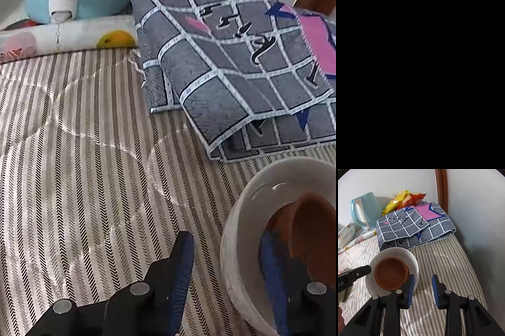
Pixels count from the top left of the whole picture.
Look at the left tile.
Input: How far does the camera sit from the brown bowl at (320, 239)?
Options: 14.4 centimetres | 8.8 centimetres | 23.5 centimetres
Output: 14.4 centimetres
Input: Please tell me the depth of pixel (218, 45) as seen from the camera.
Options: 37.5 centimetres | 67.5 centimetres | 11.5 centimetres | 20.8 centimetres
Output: 20.8 centimetres
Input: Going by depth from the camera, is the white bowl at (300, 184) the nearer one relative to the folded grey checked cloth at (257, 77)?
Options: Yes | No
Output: Yes
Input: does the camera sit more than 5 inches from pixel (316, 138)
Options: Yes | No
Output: Yes
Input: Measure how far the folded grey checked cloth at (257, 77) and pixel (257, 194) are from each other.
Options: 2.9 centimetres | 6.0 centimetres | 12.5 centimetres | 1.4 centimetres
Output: 12.5 centimetres
